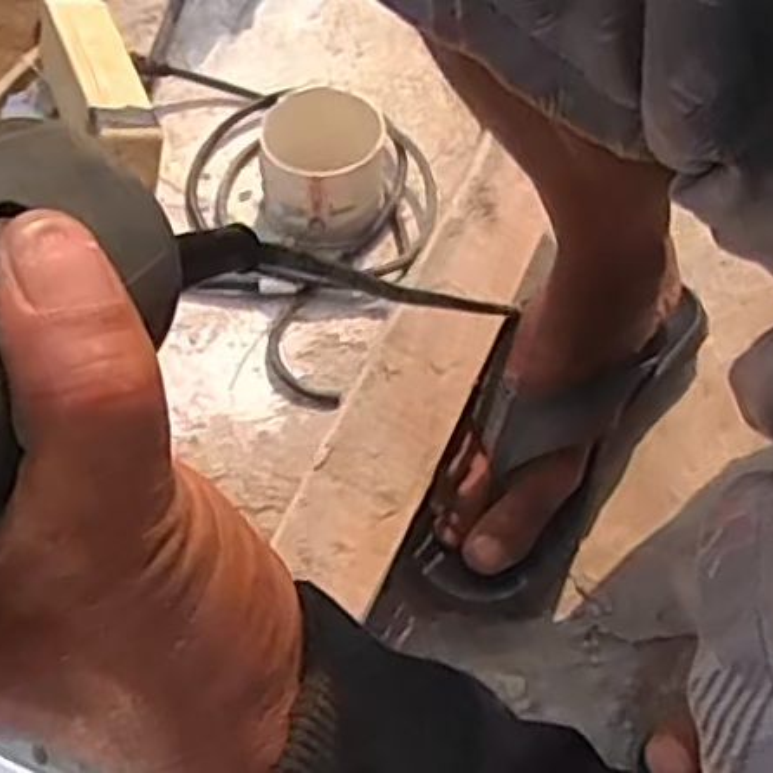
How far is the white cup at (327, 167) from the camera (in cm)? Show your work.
Endpoints: (324, 85), (324, 249)
Real span: about 10.5 cm
Apparent span = 249 - 85 = 164 px
Focal length: about 1050 px
Depth = focal length * real span / apparent span = 1050 * 10.5 / 164 = 67.2 cm
